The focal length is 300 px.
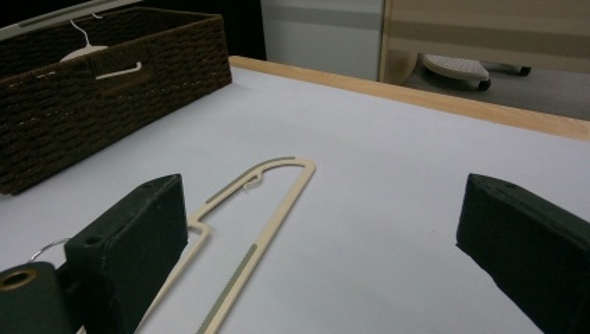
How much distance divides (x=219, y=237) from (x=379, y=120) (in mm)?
270

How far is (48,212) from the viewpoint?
338mm

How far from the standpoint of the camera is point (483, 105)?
46.9 centimetres

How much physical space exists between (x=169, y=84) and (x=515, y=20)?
1288 millimetres

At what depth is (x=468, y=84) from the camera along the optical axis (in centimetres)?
174.5

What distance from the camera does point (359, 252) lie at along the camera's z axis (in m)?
0.26

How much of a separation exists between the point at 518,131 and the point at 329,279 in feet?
1.03

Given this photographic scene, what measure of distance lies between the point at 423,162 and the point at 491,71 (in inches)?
76.05

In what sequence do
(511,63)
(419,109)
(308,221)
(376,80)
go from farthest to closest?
(376,80) > (511,63) > (419,109) > (308,221)

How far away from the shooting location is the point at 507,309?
21.4 cm

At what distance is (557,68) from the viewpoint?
3.710 feet

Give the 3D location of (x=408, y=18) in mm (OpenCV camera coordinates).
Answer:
(508, -660, 1342)

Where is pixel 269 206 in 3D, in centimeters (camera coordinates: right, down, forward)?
(-2.6, 4.2, 31.5)

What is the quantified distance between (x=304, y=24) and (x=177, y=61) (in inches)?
49.60

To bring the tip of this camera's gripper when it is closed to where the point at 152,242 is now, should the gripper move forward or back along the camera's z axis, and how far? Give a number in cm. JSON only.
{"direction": "back", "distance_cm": 3.8}

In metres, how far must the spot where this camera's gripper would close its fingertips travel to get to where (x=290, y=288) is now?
0.16

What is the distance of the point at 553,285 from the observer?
66 mm

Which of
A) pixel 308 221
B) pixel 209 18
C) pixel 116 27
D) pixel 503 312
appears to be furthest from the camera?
pixel 116 27

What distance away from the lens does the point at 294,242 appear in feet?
0.91

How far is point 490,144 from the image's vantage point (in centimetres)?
36.2

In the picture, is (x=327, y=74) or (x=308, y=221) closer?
(x=308, y=221)

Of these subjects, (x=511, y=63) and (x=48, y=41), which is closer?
(x=48, y=41)

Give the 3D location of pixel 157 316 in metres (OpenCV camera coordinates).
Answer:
(-0.106, 0.116, 0.233)

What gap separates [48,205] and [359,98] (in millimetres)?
440

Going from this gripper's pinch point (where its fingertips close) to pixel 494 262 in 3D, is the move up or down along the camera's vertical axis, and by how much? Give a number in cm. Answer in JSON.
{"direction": "down", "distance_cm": 1.9}

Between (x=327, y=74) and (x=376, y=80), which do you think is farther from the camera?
(x=376, y=80)

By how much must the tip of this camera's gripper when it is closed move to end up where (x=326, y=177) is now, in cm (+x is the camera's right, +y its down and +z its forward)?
(2.7, 0.6, 23.0)
